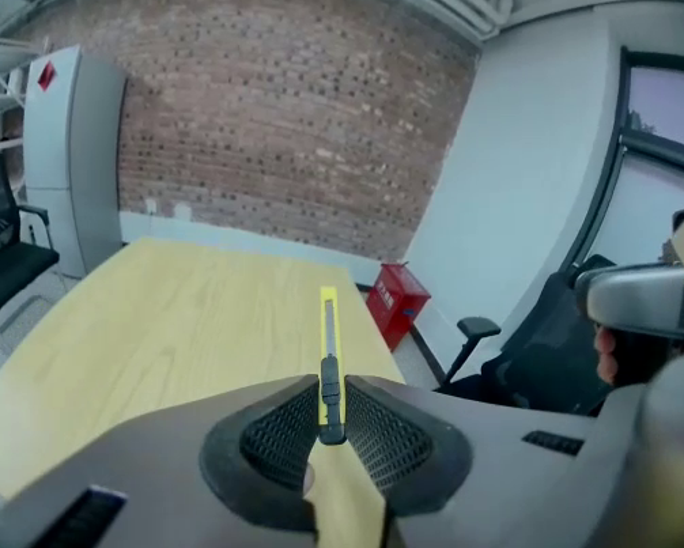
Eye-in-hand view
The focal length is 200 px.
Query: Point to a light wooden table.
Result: column 165, row 340
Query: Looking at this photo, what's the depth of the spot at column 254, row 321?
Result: 32.4 cm
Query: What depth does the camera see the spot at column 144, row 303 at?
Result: 26.1 cm
